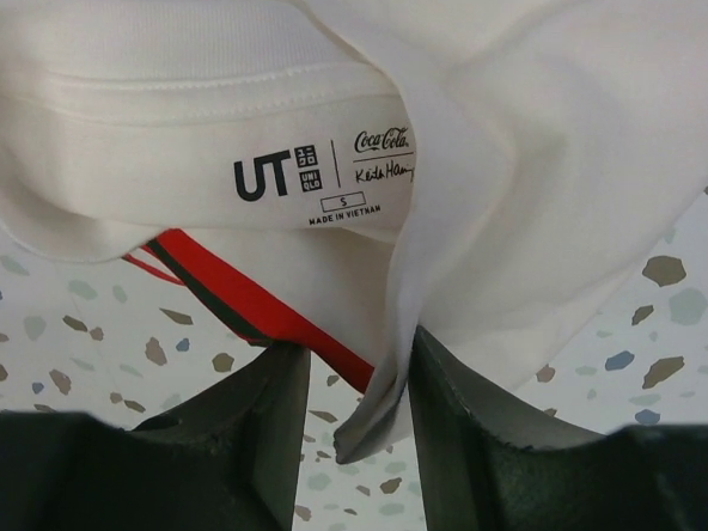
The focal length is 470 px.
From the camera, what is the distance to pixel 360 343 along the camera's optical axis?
5.26 inches

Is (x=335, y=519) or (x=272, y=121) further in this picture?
(x=335, y=519)

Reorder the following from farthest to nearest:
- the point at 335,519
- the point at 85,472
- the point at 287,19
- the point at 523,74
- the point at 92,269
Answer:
the point at 335,519 > the point at 92,269 > the point at 523,74 > the point at 287,19 > the point at 85,472

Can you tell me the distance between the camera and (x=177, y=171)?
0.135m

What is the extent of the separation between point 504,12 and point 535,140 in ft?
0.140

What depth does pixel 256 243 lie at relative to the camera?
0.451 feet

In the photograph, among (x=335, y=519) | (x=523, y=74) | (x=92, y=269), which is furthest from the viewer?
(x=335, y=519)

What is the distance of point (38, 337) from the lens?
27.1cm

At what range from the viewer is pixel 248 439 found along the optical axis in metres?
0.070

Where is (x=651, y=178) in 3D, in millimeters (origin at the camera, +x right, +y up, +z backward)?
(108, 31, -168)

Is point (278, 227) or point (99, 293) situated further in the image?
point (99, 293)

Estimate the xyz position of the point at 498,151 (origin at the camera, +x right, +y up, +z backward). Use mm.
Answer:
(48, 38, -157)

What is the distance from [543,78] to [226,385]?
13.8 cm

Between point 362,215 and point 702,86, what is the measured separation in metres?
0.126

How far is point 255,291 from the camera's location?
0.132m

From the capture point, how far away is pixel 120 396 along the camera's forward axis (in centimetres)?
29.1

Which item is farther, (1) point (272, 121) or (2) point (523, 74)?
(2) point (523, 74)

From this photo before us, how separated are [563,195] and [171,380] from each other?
0.237 meters

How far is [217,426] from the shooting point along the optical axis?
0.230 ft

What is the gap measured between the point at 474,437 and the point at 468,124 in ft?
0.374

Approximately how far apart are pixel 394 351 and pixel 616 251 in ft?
0.333

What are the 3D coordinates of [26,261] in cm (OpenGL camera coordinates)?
(-16.9, 0.2, -24.4)

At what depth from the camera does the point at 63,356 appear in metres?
0.277
